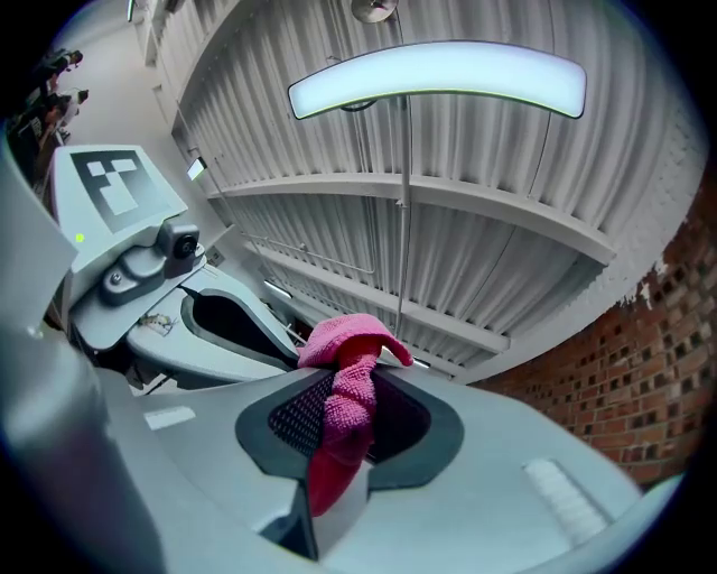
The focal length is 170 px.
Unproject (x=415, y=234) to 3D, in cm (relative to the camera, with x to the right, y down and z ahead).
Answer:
(48.4, -37.6, 130.1)

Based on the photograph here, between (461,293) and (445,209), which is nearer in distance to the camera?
(445,209)

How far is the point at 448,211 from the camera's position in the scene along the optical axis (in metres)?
0.993

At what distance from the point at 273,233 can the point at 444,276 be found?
261.6 cm

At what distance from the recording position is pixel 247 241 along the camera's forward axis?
3506 millimetres

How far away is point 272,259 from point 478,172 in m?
3.267

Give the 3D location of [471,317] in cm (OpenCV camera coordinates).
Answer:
(125.9, 39.3, 161.8)

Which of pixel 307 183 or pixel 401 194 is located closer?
pixel 401 194

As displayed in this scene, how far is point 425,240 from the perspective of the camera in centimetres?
128.4

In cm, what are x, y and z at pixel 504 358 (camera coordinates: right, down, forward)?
(148.3, 75.9, 128.1)

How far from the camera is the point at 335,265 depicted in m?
2.356

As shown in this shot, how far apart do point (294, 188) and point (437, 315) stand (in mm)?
1986

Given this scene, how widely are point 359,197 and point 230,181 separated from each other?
2.429m

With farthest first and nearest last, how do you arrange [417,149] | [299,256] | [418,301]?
[299,256], [418,301], [417,149]

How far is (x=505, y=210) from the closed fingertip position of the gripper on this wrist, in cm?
103.9

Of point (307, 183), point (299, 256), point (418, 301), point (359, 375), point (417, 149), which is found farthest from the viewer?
point (299, 256)

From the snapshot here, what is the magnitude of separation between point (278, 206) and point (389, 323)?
244.5 centimetres

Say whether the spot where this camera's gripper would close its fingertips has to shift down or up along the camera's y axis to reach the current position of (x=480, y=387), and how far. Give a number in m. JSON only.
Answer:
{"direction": "down", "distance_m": 1.157}

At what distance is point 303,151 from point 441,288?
1784 millimetres

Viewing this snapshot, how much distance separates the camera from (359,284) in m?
2.325

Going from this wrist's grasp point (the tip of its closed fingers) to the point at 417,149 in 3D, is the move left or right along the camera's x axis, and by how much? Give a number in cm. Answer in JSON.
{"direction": "right", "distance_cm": 37.2}

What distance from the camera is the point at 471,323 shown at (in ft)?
5.492

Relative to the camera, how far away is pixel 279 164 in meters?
1.439

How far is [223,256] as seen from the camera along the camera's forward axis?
3.138 meters

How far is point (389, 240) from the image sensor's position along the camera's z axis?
4.898ft

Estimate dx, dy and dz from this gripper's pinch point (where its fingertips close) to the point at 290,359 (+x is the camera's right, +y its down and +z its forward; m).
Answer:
(-0.042, 0.006, 0.012)
